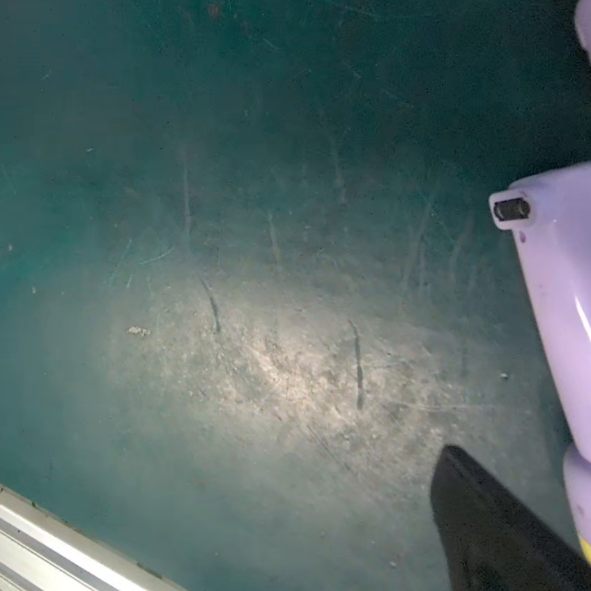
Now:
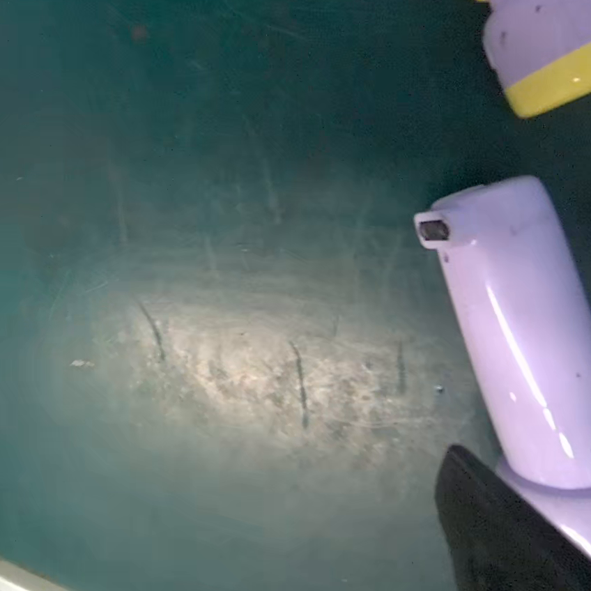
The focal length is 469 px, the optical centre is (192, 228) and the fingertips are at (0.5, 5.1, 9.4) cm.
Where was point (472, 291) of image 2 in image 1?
[549, 272]
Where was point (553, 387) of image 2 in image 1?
out of view
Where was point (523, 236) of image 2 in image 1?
out of view
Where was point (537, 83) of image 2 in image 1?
out of view
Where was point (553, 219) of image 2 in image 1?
out of view
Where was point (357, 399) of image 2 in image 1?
[415, 382]
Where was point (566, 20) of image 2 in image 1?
out of view
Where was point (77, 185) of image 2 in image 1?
[143, 159]
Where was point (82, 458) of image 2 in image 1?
[132, 423]
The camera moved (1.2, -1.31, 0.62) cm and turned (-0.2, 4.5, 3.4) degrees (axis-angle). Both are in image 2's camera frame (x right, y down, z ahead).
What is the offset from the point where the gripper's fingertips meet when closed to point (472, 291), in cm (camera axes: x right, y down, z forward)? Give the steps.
Same point in image 1: (549, 272)
Lens distortion: small
With the camera's turn undone = (549, 272) rotated by (0.2, -4.5, -3.4) degrees = (496, 249)
Parallax in y = 249 - 291 = -42 px
Pixels from centre = 249 - 228 = 21 px
Depth = (focal length × move down - pixels from centre × move ahead) / parallax = (469 × (-1.31) - 21 × 0.62) / (-42) = (-614.39 - 13.02) / (-42) = -627.41 / (-42) = 14.9 cm
Right of the camera = (x - centre x) × depth / focal length = (472 - 192) × 14.9 / 469 = 8.9 cm
Down from the camera = (y - centre y) × depth / focal length = (291 - 228) × 14.9 / 469 = 2.0 cm
Offset = (right, down, depth) - fingertips = (8.9, 2.0, 14.9) - (0.5, 5.1, 9.4) = (8.4, -3.1, 5.5) cm
Would the fingertips close on that exact spot? no
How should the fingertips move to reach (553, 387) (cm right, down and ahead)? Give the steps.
Same point in image 1: out of view, so can't triangulate
Estimated depth ≈ 14.2 cm
Right of the camera ≈ 10.9 cm
Down from the camera ≈ 4.5 cm
Offset = (right, down, depth) - fingertips = (10.9, 4.5, 14.2) - (0.5, 5.1, 9.4) = (10.4, -0.6, 4.8) cm
Would the fingertips close on that exact spot? no
